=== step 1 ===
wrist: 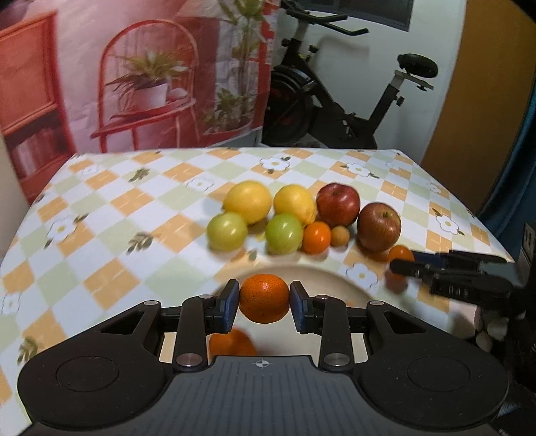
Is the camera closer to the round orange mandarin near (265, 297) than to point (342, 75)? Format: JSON {"answer": true}
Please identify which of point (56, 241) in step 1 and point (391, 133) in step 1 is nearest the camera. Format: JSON {"answer": "point (56, 241) in step 1"}
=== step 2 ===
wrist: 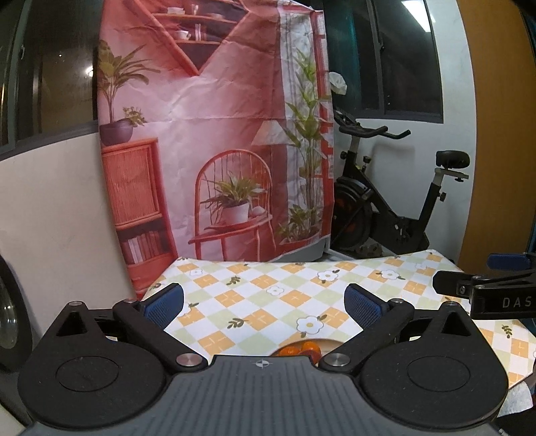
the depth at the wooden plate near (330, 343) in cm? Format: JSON {"answer_cm": 40.3}
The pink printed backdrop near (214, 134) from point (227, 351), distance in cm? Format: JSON {"answer_cm": 82.3}
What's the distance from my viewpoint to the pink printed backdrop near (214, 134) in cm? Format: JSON {"answer_cm": 96.5}
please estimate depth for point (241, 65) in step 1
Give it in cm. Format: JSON {"answer_cm": 99.0}
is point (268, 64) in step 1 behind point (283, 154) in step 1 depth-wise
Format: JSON {"answer": true}
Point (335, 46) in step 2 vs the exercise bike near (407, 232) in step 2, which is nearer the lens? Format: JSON {"answer": "exercise bike near (407, 232) in step 2"}
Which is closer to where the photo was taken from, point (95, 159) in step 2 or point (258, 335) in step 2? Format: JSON {"answer": "point (258, 335) in step 2"}
